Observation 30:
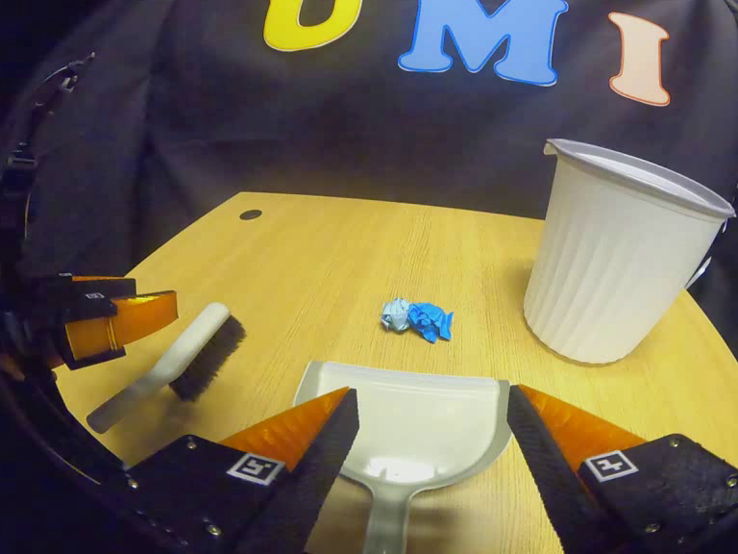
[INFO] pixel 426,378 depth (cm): 31.1
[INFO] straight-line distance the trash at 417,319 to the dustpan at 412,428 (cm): 14.9
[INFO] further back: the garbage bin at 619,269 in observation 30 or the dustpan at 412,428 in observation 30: dustpan
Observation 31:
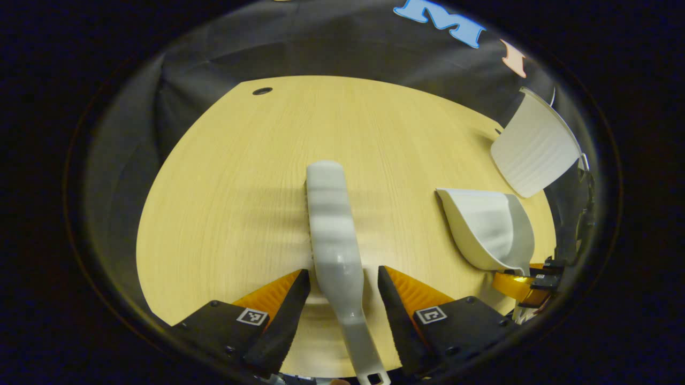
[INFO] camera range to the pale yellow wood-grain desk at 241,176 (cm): 21.5
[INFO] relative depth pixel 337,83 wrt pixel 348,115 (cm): 8.7
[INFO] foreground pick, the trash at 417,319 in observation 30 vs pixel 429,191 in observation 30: trash at 417,319 in observation 30
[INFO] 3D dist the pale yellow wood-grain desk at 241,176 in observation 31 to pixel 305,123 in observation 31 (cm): 16.4
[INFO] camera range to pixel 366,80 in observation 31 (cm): 44.6
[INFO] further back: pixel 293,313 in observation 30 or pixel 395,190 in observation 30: pixel 395,190 in observation 30
